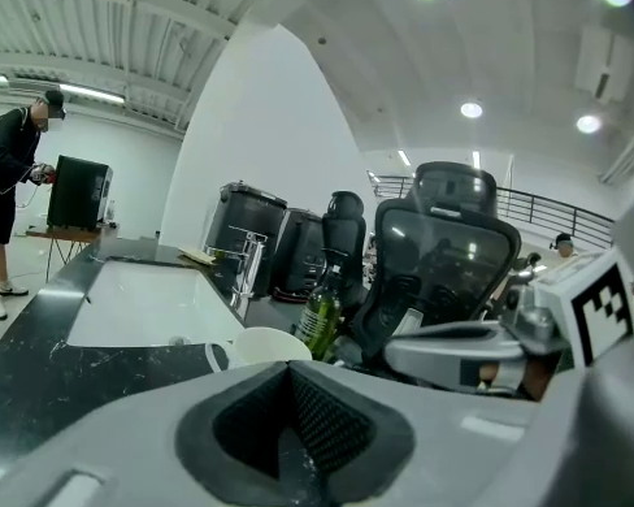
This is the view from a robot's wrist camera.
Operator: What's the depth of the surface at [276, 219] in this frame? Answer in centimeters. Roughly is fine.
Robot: 172 centimeters
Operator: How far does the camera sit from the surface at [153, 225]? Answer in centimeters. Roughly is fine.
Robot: 316 centimeters
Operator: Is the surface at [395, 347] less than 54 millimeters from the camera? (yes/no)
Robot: no
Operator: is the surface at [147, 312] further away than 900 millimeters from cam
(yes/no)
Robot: no
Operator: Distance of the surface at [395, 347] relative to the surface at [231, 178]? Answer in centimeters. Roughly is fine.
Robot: 178 centimeters
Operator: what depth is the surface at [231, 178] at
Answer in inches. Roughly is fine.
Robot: 61 inches
